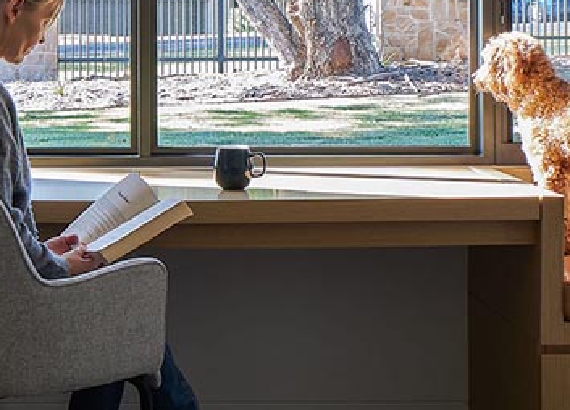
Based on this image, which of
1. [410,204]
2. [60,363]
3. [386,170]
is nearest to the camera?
[60,363]

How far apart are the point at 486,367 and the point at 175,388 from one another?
0.85 m

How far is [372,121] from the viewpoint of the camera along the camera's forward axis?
375cm

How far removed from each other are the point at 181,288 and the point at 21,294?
1.28m

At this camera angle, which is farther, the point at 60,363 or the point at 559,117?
the point at 559,117

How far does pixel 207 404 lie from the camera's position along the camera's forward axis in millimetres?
3664

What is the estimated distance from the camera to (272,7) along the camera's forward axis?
3.71 m

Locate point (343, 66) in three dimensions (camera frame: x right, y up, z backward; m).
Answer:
(0.16, 0.37, -3.74)

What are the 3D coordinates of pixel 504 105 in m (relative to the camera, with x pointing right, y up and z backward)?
(0.58, 0.26, -3.69)

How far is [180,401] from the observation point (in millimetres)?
3080

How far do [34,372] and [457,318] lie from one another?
5.07 ft

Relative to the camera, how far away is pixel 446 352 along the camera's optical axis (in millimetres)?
3701

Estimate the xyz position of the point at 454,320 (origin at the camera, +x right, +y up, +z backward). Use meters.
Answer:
(0.44, -0.30, -3.70)

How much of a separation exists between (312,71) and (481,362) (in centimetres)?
88

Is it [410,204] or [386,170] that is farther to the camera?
[386,170]

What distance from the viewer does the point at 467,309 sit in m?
3.70

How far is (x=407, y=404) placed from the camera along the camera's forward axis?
370 cm

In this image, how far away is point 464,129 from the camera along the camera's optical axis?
12.3 feet

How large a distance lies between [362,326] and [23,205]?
4.25 feet

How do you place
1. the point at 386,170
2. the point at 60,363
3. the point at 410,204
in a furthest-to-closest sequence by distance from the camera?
the point at 386,170 → the point at 410,204 → the point at 60,363

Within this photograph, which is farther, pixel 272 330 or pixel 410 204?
pixel 272 330

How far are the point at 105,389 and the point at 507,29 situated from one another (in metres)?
1.53

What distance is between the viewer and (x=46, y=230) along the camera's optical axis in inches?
122
